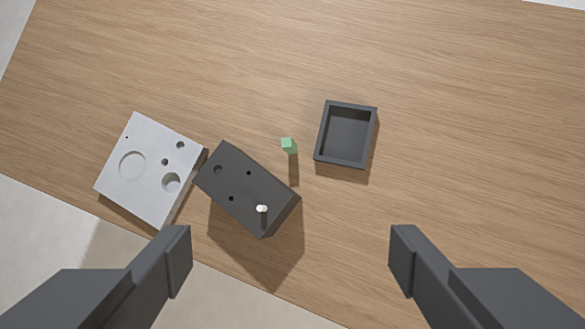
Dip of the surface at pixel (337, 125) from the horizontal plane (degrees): 0°
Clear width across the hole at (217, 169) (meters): 0.014 metres
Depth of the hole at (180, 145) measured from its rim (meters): 0.008 metres
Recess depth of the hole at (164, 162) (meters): 0.012 metres
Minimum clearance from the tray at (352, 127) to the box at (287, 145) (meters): 0.028 metres
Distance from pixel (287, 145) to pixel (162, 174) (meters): 0.225 metres
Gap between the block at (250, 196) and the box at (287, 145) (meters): 0.041 metres
